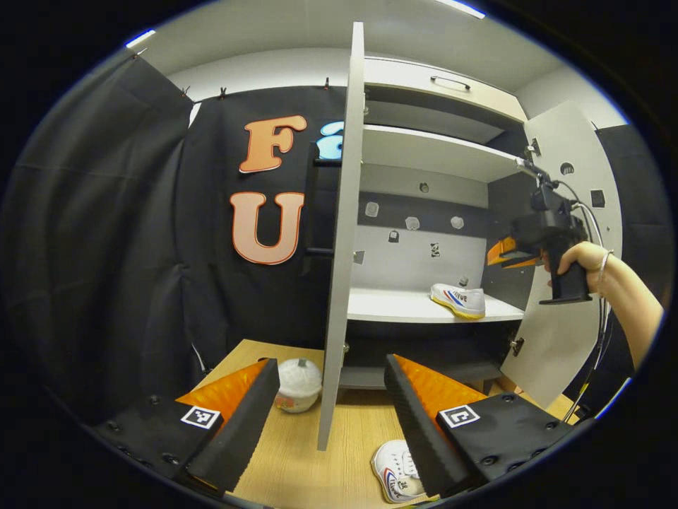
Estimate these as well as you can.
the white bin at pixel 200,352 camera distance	no white bin visible
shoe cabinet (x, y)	438,152
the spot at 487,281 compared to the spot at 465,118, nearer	the spot at 465,118
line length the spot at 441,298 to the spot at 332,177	53.7 cm
